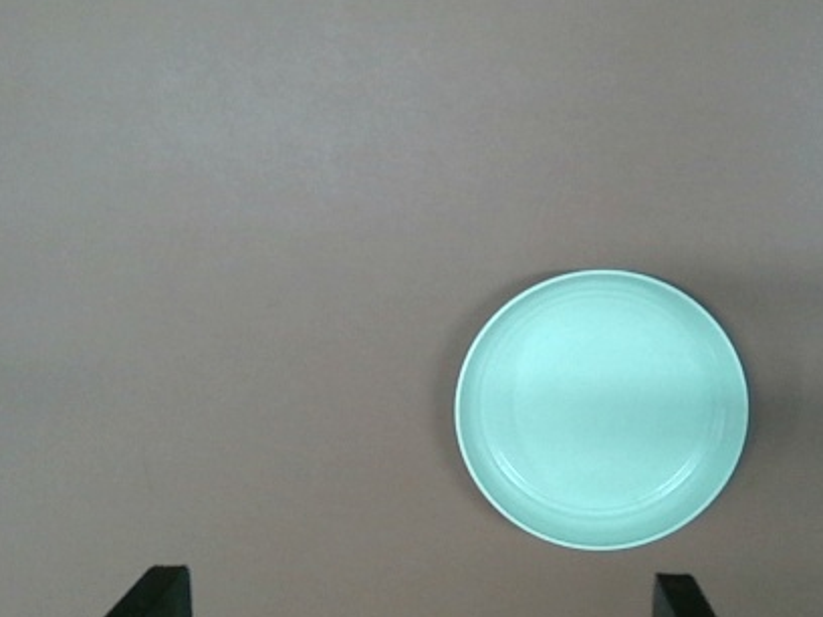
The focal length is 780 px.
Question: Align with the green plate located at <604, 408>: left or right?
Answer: right

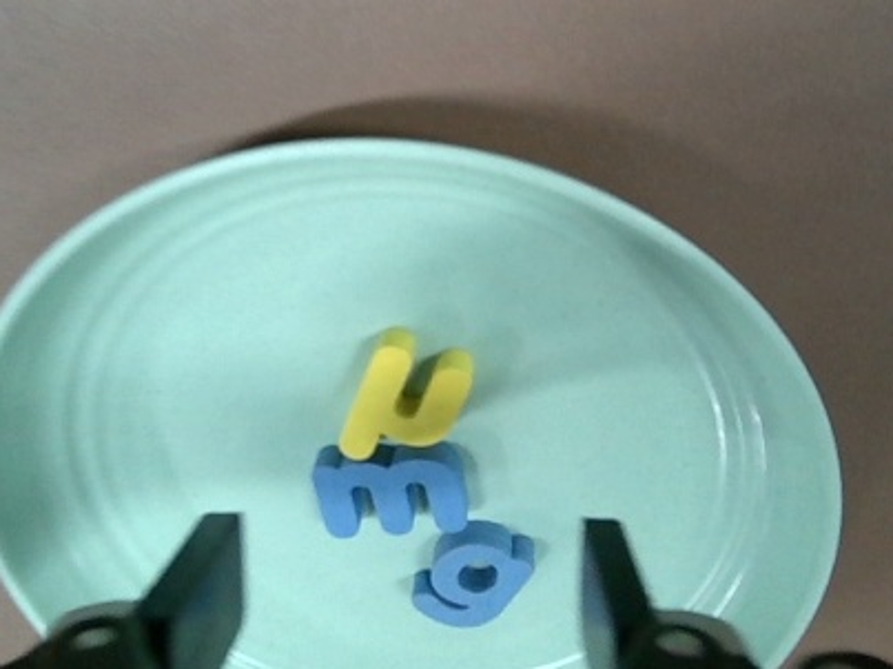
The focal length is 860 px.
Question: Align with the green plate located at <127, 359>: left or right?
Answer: left

